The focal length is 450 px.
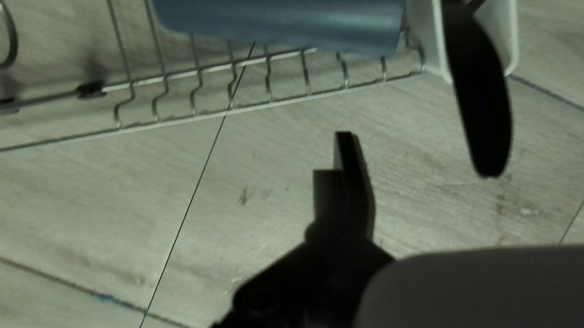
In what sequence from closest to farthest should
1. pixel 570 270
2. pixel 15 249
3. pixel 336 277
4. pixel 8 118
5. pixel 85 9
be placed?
pixel 570 270
pixel 336 277
pixel 85 9
pixel 8 118
pixel 15 249

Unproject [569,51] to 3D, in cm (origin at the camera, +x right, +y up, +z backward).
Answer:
(21.9, 8.9, -34.6)

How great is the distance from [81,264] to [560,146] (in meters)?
0.416

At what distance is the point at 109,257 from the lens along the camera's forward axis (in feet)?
1.288

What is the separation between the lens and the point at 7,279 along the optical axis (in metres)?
0.397

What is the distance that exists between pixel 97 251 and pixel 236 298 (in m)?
0.331

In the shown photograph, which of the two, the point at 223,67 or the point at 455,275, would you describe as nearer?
the point at 455,275

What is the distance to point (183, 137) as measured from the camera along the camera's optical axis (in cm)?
36.6

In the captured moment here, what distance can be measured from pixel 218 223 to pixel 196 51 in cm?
14.3

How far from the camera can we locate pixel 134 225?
385 mm

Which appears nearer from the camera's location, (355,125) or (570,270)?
(570,270)

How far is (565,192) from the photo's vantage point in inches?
14.81

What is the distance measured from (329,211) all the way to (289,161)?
249mm

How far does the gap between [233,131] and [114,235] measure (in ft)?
0.449

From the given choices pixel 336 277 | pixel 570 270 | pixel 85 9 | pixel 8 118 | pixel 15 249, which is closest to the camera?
pixel 570 270

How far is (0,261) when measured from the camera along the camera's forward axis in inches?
15.50

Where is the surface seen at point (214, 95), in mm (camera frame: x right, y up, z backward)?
(-61, 55, -357)

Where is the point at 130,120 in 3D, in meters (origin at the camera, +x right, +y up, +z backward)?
(-0.129, 0.035, -0.363)

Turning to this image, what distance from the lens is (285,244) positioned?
390 millimetres

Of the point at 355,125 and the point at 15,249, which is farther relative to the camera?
the point at 15,249

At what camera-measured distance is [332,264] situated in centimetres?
10.2

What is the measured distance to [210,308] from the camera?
405 mm

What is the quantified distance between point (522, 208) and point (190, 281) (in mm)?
292
